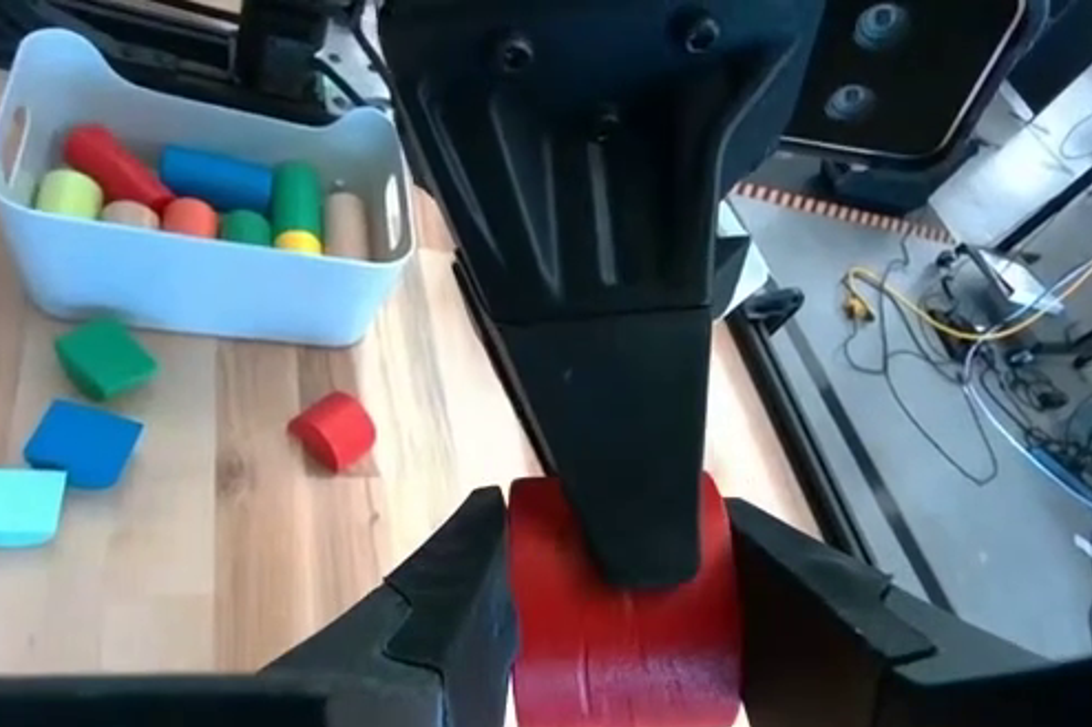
After swapping the positions of the small bright-blue block located at (82, 440) and the red wooden block located at (332, 429) in an editor, which side of the red wooden block located at (332, 429) is the small bright-blue block located at (82, 440) on, left or right?
Answer:
Right.
Would pushing the red wooden block located at (332, 429) to the left, as seen from the camera, move it toward the small bright-blue block located at (82, 440)?
Answer:
Yes.
